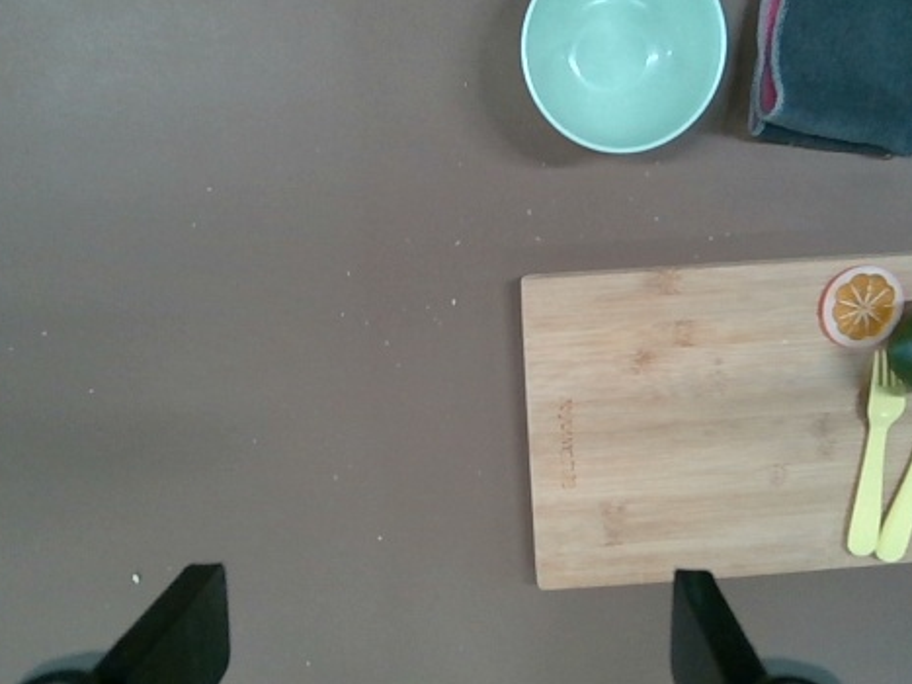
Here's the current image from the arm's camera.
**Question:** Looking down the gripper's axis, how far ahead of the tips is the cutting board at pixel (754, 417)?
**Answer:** Around 36.5 cm to go.

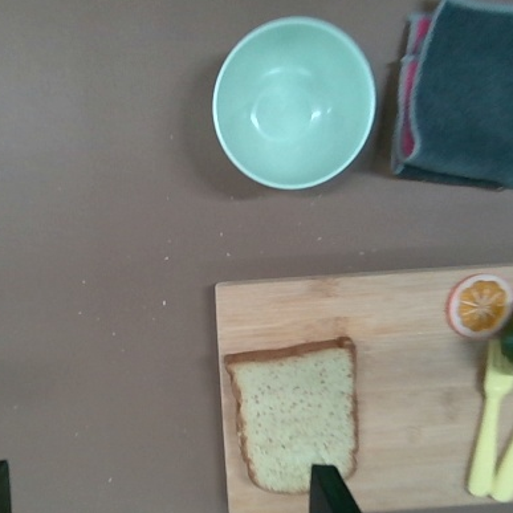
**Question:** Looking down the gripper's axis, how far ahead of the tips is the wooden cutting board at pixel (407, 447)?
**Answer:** Around 30.8 cm to go.

